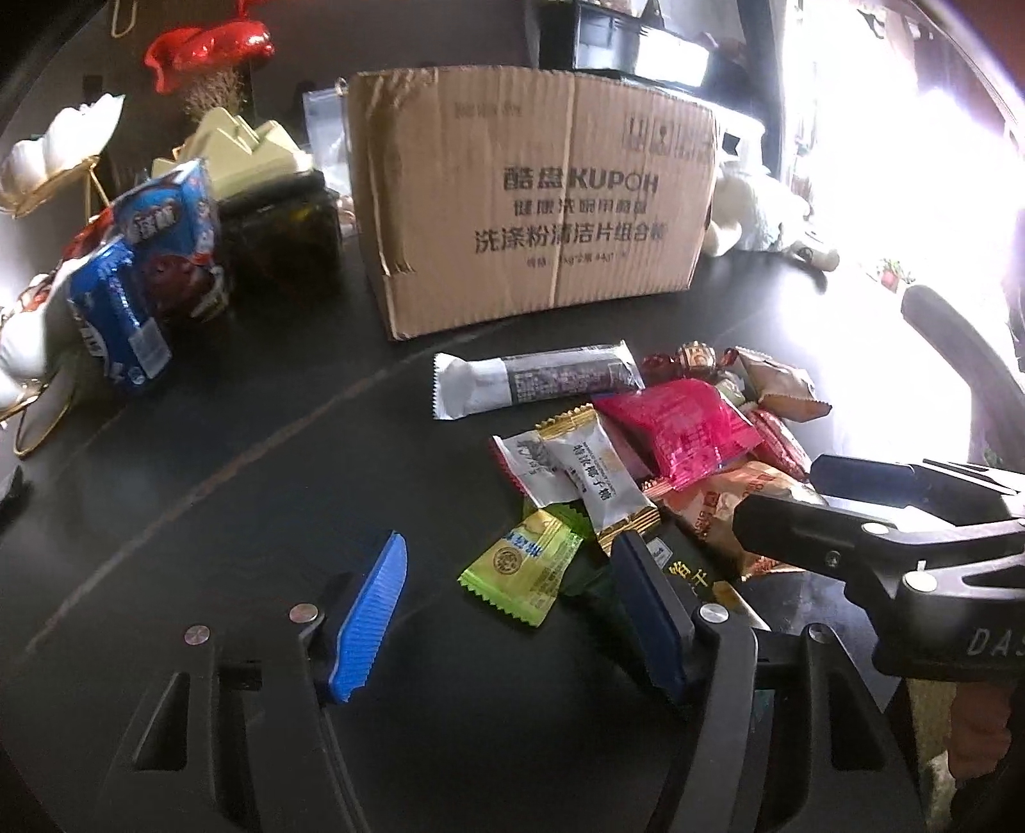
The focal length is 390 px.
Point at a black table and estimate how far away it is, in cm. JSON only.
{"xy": [225, 462], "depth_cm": 16.1}
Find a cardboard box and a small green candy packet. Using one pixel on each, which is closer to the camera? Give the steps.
Cardboard box: pixel (532, 206), depth ≈ 18.0 cm
Small green candy packet: pixel (523, 568), depth ≈ 12.7 cm
Comparison: 12.7 < 18.0
Answer: small green candy packet
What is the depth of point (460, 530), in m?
0.146
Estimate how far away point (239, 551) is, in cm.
13.2
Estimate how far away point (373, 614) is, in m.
0.084
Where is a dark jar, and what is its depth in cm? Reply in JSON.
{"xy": [282, 231], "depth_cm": 26.0}
